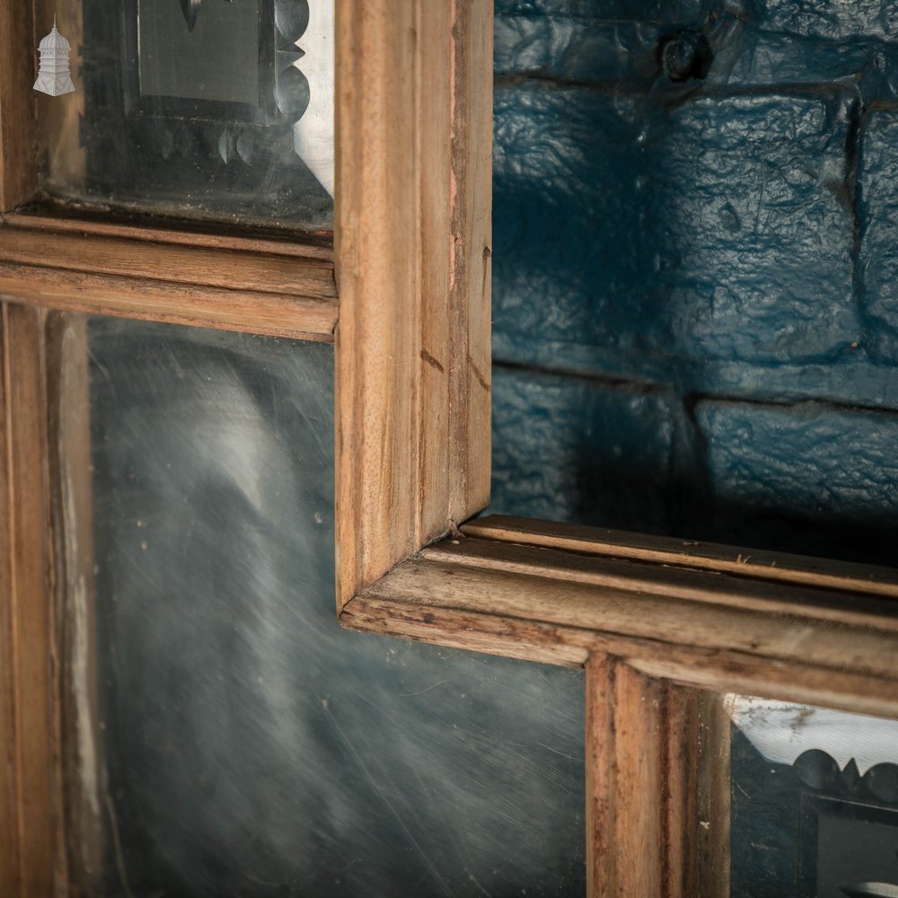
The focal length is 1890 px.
<question>What's the range from the camera to the point at column 850, row 160? Answer in a sentence.</question>
<answer>From the lens, the point at column 850, row 160 is about 75.8cm away.</answer>
<question>What's the range from the camera to the painted brick at column 673, row 224? Answer in a sentence.</question>
<answer>From the lens, the painted brick at column 673, row 224 is about 79.1cm away.</answer>
<question>What's the range from the camera to the point at column 608, row 415? Answer in a sentence.</question>
<answer>From the lens, the point at column 608, row 415 is about 82.5cm away.</answer>
<question>What's the range from the camera to the point at column 691, row 276? Answer in a sentence.</question>
<answer>From the lens, the point at column 691, row 276 is about 79.3cm away.</answer>
<question>What's the range from the camera to the point at column 603, row 752? Answer in a sentence.</question>
<answer>From the lens, the point at column 603, row 752 is about 66.3cm away.</answer>
